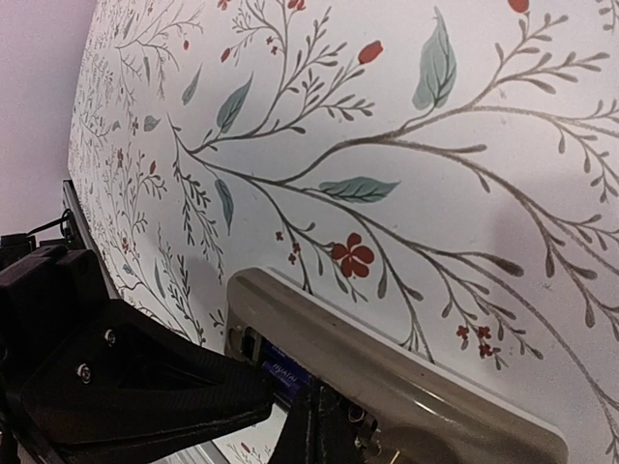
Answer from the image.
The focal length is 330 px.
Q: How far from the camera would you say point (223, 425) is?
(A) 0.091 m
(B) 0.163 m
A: (A) 0.091 m
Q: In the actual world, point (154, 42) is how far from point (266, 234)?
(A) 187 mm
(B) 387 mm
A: (A) 187 mm
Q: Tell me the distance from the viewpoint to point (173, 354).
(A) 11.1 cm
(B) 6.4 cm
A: (A) 11.1 cm
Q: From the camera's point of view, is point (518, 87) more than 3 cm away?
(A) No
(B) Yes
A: (B) Yes
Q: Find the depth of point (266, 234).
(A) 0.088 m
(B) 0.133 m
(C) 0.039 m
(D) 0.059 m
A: (B) 0.133 m
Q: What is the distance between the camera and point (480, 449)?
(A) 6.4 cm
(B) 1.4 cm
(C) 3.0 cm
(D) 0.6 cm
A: (A) 6.4 cm
